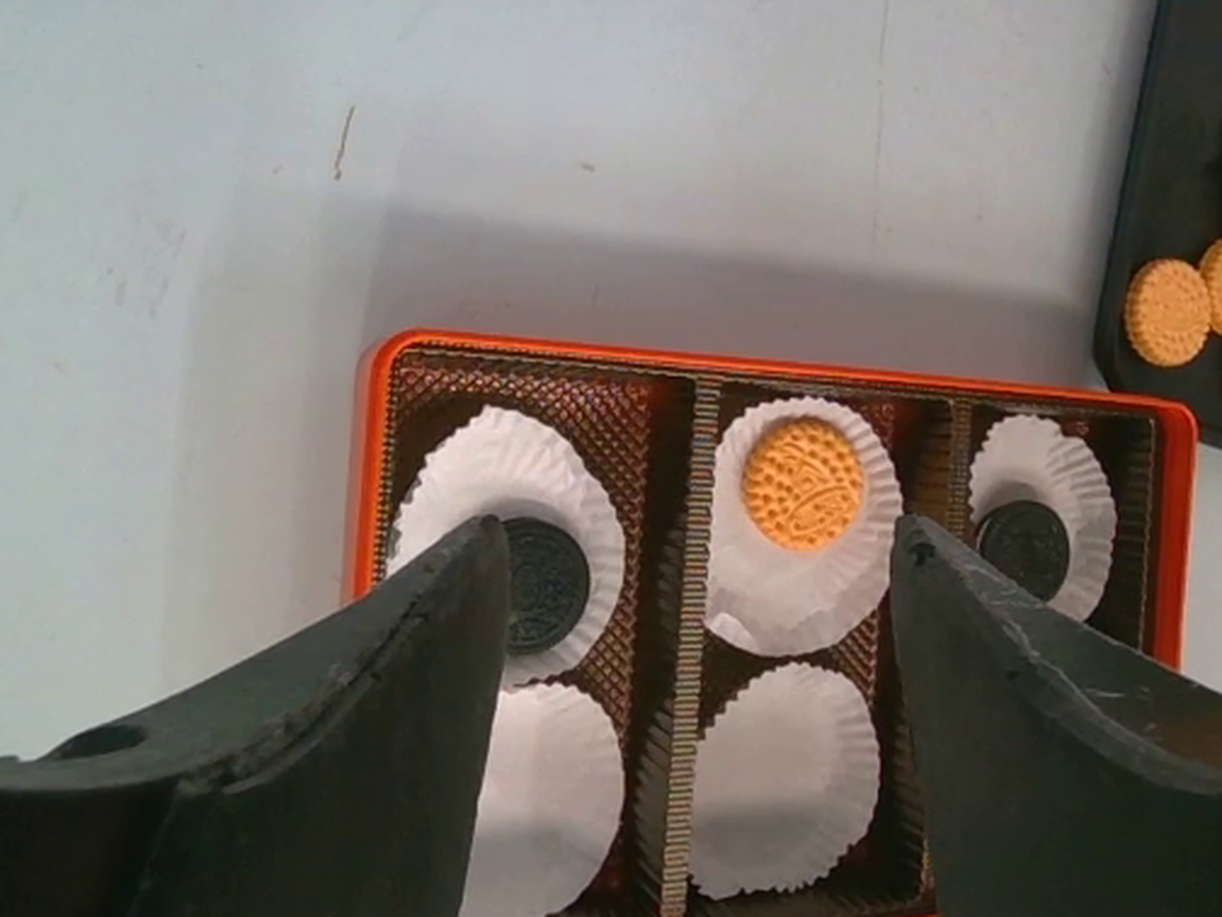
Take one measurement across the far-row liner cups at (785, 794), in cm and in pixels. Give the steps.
Actual span ≈ 8.3 cm
Edge pixels: (782, 891), (791, 663)
Span in pixels = √((791 − 782)² + (891 − 663)²) = 228 px
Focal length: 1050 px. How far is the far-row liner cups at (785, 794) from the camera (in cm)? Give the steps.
Depth = focal length × actual span ÷ span in pixels = 1050 × 8.3 ÷ 228 = 38.2 cm
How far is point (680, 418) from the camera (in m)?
0.356
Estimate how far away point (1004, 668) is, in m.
0.090
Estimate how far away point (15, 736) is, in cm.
30.8
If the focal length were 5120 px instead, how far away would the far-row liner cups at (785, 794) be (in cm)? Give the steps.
Depth = focal length × actual span ÷ span in pixels = 5120 × 8.3 ÷ 228 = 186.4 cm
